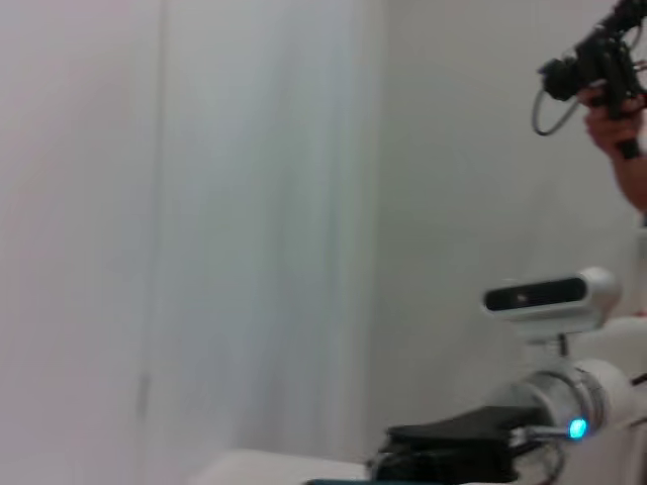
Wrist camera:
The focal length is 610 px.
Input: Let me know the depth of point <336, 431>.
1. 2.70 m 2. 1.42 m
Output: 2.
Input: When you look at this photo, can you tell me which of the two, point <131, 31> or point <334, 116>, is positioned farther away from the camera that took it?
1. point <131, 31> 2. point <334, 116>
Output: 2.
Input: what's the real distance point <336, 431> to point <87, 340>
1. 0.50 m 2. 0.97 m 3. 0.14 m 4. 0.26 m
Output: 2.
Input: For this image, determine the depth of point <87, 340>.
1. 1.17 m 2. 0.54 m
Output: 2.
